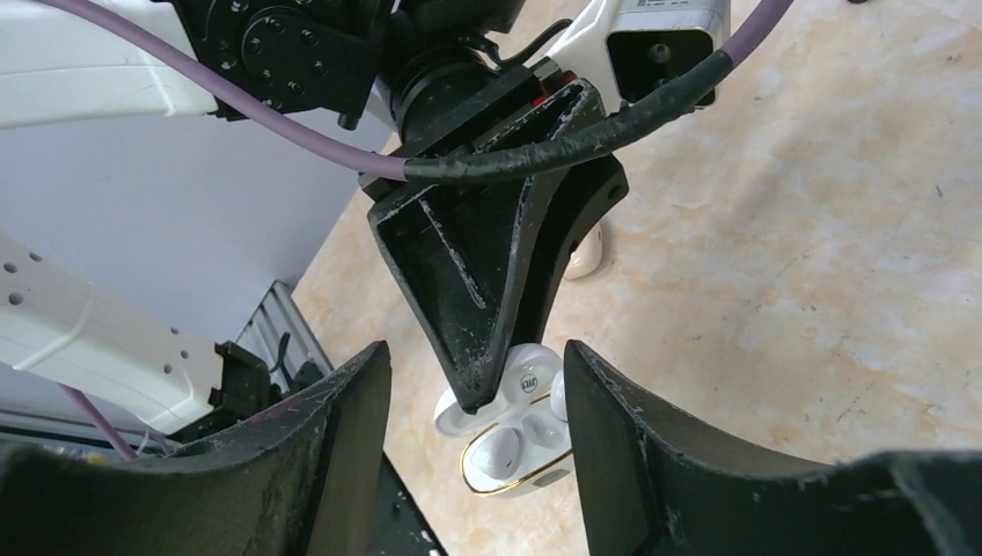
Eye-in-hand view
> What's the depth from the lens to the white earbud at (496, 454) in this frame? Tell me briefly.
174 mm.
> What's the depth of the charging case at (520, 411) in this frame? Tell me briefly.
177 mm.
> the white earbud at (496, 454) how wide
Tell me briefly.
Around 18 mm across.
